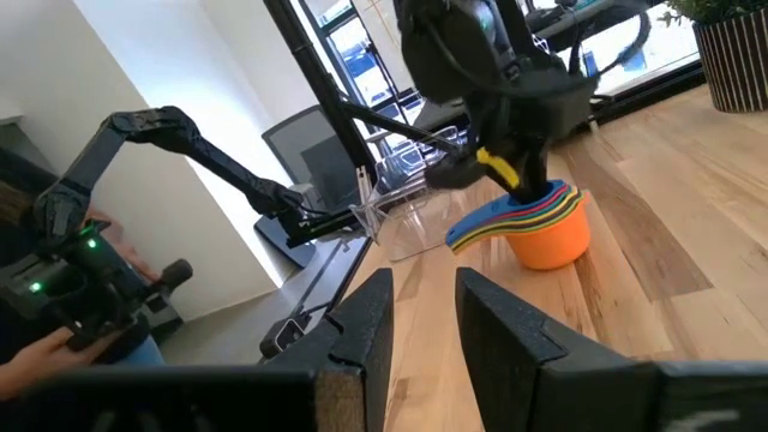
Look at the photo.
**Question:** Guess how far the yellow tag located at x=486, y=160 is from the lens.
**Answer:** The yellow tag located at x=486, y=160 has a depth from the camera of 33.0 cm.

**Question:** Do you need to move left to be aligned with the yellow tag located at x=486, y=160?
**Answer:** Nope.

